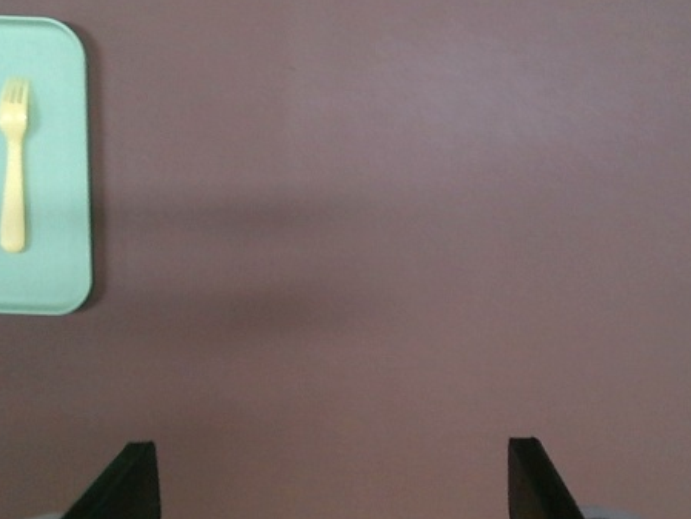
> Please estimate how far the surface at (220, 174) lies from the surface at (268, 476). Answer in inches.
11.6 inches
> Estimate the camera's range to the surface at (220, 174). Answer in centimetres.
53.8 centimetres
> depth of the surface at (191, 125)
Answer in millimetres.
531 millimetres
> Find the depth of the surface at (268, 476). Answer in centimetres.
59.4 centimetres
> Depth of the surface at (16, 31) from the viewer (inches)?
20.5 inches
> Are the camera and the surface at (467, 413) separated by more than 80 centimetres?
No
